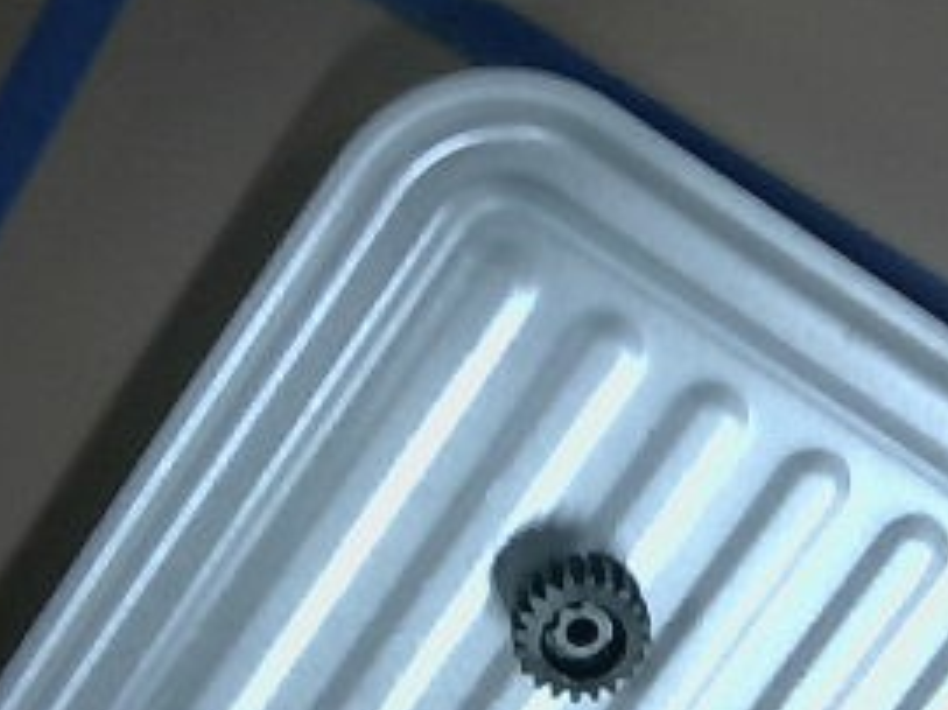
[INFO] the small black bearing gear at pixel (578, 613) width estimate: 2.1 cm
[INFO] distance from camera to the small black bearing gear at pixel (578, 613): 24.6 cm
